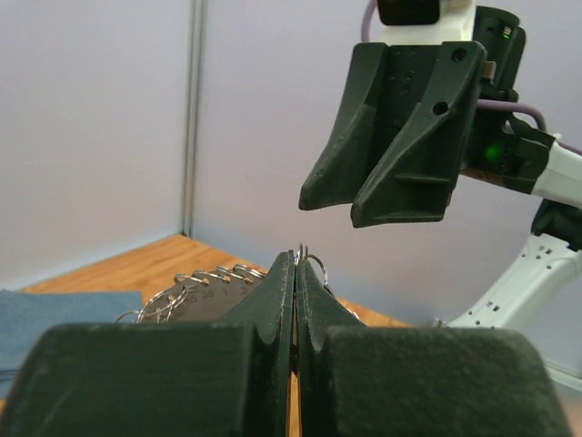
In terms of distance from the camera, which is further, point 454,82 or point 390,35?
point 390,35

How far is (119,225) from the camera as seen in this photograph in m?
0.866

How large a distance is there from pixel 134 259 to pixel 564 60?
37.47 inches

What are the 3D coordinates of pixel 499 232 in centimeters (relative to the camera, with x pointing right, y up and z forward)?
(40.0, -2.1, 69.5)

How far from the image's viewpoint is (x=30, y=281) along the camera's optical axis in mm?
702

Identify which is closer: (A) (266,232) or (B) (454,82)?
(B) (454,82)

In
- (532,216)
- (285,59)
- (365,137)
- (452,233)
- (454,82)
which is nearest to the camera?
(454,82)

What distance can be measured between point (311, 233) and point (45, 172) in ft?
1.892

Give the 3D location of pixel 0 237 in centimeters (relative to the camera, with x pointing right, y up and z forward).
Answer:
(-54.4, -2.8, 64.4)

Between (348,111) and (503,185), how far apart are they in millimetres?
189

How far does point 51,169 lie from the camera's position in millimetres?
690

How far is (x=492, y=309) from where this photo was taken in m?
0.464

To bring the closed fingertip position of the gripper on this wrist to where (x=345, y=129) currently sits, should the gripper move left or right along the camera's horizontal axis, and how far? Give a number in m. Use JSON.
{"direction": "right", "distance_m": 0.029}

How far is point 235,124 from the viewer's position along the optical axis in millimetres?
917

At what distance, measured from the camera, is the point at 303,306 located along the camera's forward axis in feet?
0.301

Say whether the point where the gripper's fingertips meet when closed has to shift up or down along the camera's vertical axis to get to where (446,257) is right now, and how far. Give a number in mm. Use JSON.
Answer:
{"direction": "down", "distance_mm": 57}

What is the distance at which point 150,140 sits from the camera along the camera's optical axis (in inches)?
34.58

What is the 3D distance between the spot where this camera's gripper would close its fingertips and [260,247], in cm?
82.6

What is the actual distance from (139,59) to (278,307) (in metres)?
0.871

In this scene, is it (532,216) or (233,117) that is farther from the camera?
(233,117)

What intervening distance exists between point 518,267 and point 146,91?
0.830 meters

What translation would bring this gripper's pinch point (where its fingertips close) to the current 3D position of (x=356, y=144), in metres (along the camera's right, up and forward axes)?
(0.036, 0.064, 0.061)

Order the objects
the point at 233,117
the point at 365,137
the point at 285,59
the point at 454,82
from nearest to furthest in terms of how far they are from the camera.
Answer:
the point at 454,82
the point at 365,137
the point at 285,59
the point at 233,117

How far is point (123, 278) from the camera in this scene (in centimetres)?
76.7

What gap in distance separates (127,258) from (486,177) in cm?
79.3

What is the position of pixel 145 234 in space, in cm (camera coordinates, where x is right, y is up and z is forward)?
(-40.6, -3.4, 94.7)

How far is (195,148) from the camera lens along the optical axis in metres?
0.992
